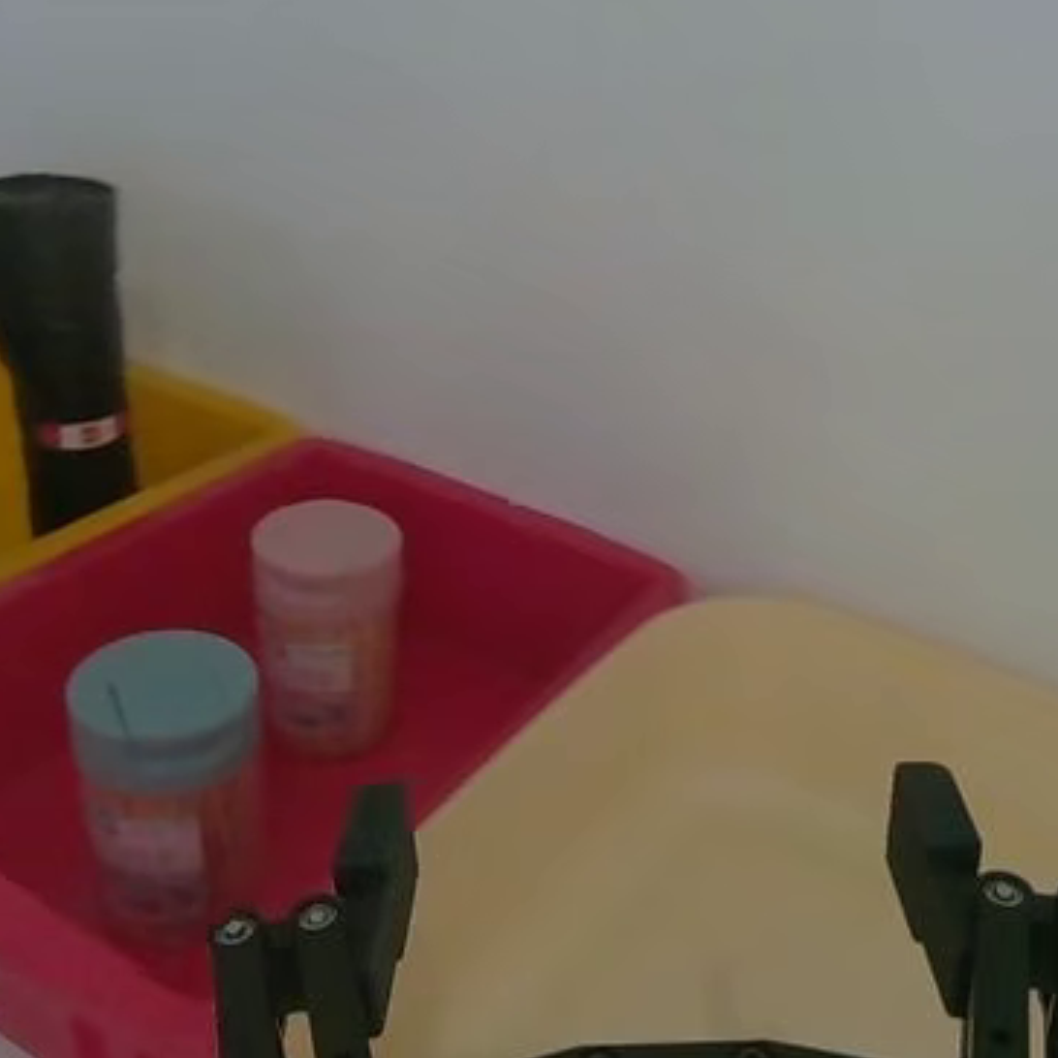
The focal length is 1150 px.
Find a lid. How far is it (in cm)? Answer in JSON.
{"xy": [167, 699], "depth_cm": 30.1}
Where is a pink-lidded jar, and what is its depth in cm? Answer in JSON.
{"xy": [326, 553], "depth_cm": 37.4}
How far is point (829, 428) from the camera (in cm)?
38.1
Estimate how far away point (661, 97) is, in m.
0.363
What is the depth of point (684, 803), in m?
0.396
